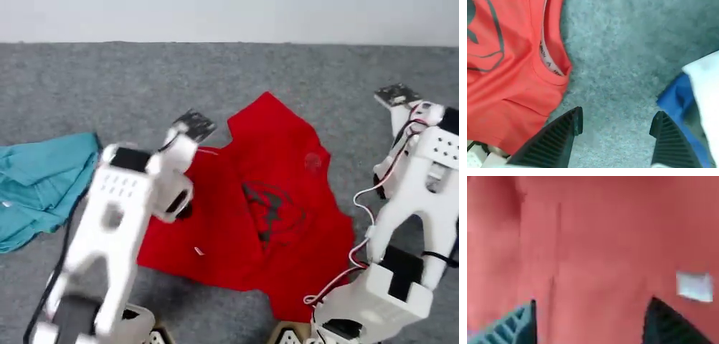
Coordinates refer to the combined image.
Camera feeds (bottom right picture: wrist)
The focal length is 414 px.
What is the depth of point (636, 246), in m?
0.182
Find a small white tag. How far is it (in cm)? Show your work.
Position in the image: (694, 287)
Edges: (676, 285), (713, 288)
Apparent size = √((713 - 676)² + (288 - 285)²) = 37 px
True size ≈ 1.7 cm
Depth = focal length × true size / apparent size = 414 × 1.7 / 37 = 19.0 cm
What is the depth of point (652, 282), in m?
0.188
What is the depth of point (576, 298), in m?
0.186
